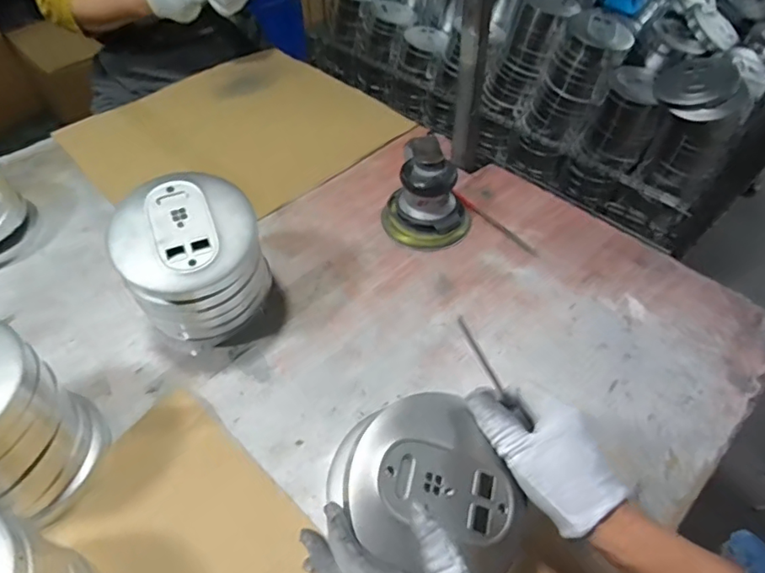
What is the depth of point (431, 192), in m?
0.65
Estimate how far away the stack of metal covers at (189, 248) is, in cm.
55.8
